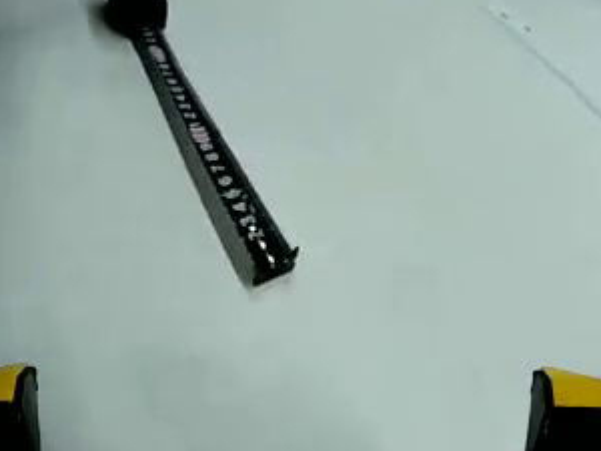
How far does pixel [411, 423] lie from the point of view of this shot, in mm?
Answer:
193 mm
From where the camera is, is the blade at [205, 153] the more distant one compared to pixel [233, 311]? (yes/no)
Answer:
Yes
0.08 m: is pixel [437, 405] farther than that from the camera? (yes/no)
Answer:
Yes
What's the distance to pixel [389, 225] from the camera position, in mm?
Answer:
247 mm
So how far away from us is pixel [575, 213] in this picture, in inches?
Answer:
10.7 in
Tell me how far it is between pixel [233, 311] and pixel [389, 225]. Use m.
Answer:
0.103 m
